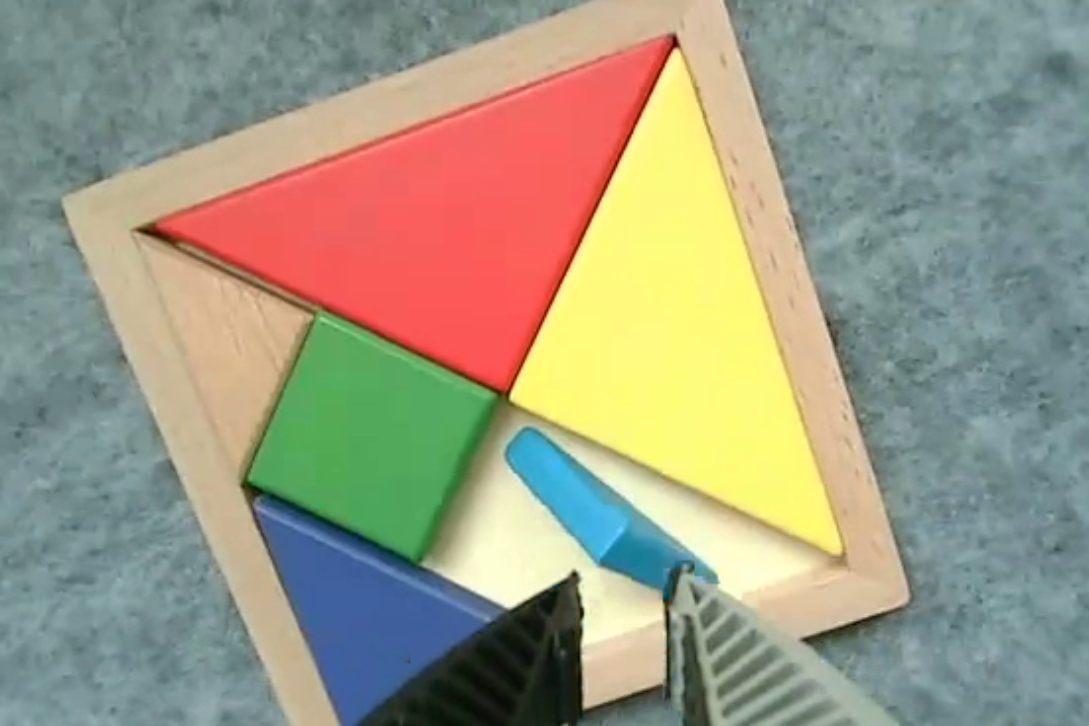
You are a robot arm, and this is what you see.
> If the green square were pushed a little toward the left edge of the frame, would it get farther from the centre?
yes
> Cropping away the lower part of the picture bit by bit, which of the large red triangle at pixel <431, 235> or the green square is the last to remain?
the large red triangle
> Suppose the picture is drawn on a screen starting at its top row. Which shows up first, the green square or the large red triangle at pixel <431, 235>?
the large red triangle
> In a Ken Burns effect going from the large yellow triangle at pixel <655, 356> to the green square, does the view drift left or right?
left
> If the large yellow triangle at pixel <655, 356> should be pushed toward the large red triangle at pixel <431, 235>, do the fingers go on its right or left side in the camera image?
right
